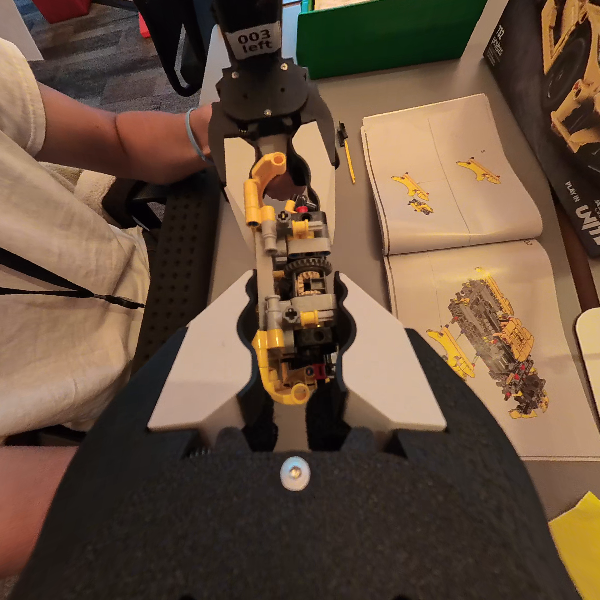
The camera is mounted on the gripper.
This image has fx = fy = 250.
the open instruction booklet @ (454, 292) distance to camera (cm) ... 32.9
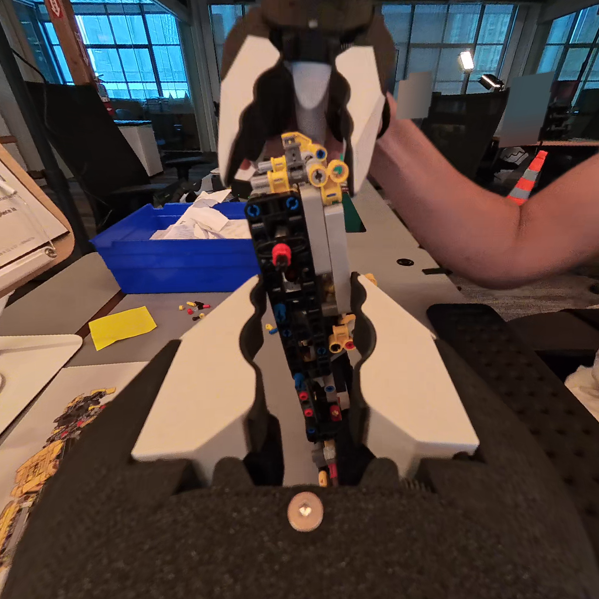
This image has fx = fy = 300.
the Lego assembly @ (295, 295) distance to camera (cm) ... 13.4
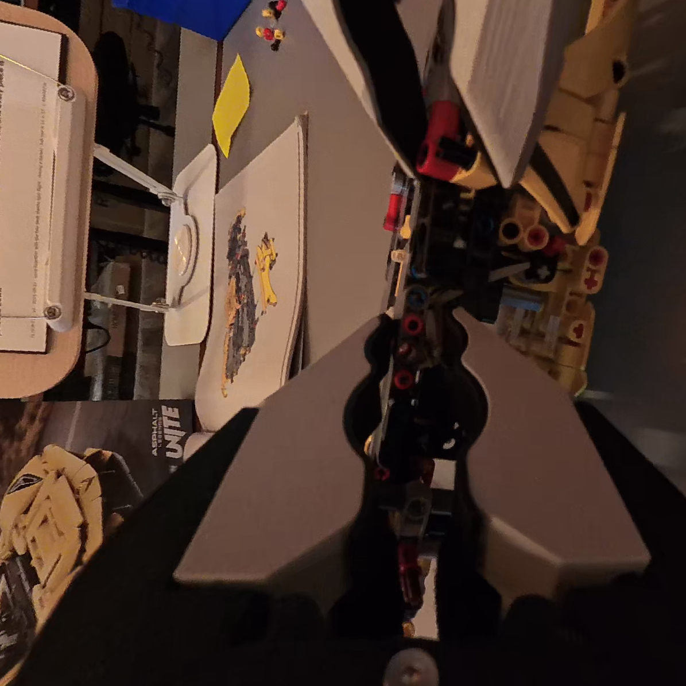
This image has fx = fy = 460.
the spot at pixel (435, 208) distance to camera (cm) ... 12.0
